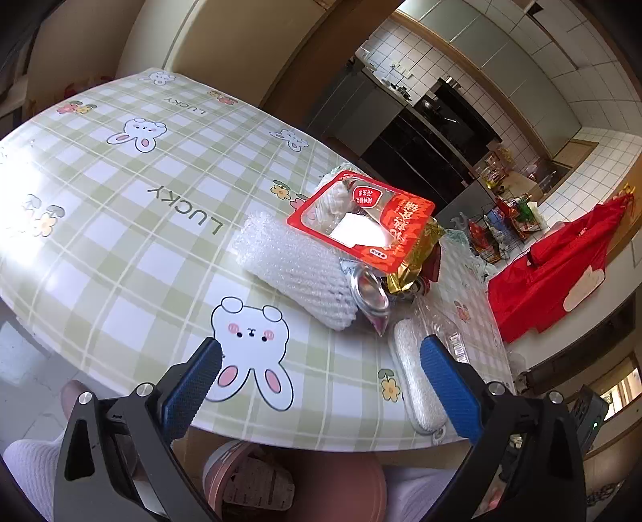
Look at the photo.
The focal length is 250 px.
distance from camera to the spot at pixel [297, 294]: 202 millimetres
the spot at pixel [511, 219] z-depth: 1317 millimetres
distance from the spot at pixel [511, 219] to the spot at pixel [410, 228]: 1662 millimetres
